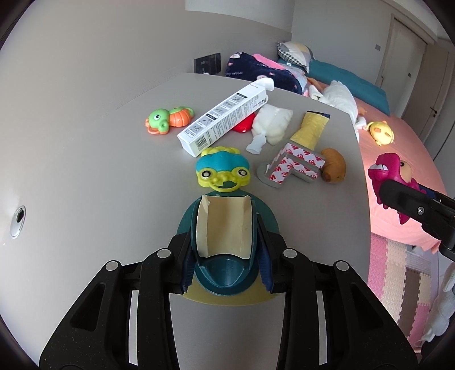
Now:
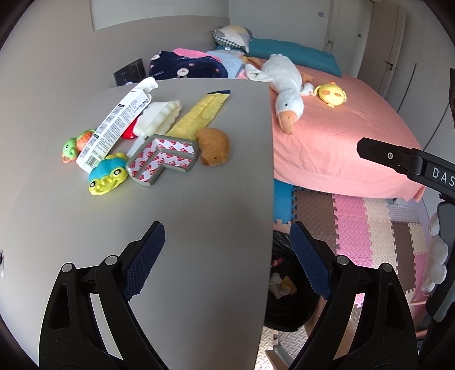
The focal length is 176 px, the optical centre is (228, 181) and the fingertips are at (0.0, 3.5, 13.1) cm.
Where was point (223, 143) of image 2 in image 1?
[344, 166]
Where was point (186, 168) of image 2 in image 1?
[314, 179]
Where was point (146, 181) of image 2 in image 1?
[279, 182]
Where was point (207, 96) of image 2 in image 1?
[313, 115]
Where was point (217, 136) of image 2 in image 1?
[340, 158]
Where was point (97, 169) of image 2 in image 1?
[214, 159]
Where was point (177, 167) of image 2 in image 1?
[307, 176]
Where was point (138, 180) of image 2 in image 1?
[268, 179]
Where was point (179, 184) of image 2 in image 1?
[305, 192]
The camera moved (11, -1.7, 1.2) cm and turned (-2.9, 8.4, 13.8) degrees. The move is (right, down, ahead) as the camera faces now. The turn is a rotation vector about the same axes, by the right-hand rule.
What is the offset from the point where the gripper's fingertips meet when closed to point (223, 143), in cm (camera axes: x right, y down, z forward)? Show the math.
Match in image 1: (344, 166)
Lens distortion: too large to triangulate
Estimated depth ≈ 18.8 cm
Right of the camera = (x − centre x) × depth ÷ focal length = (223 − 228) × 18.8 ÷ 176 = -0.5 cm
Down from the camera = (y − centre y) × depth ÷ focal length = (143 − 181) × 18.8 ÷ 176 = -4.1 cm
Offset = (right, down, depth) − fingertips = (-0.5, -4.1, 18.8) − (0.0, 3.5, 13.1) = (-0.5, -7.6, 5.7) cm
If I closed now, would that point be between the fingertips? no
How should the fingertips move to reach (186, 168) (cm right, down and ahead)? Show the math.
Match in image 1: (314, 179)
Lens distortion: too large to triangulate
Estimated depth ≈ 18.3 cm
Right of the camera = (x − centre x) × depth ÷ focal length = (186 − 228) × 18.3 ÷ 176 = -4.4 cm
Down from the camera = (y − centre y) × depth ÷ focal length = (168 − 181) × 18.3 ÷ 176 = -1.4 cm
Offset = (right, down, depth) − fingertips = (-4.4, -1.4, 18.3) − (0.0, 3.5, 13.1) = (-4.4, -4.9, 5.2) cm
If I closed now, would that point be between the fingertips? no
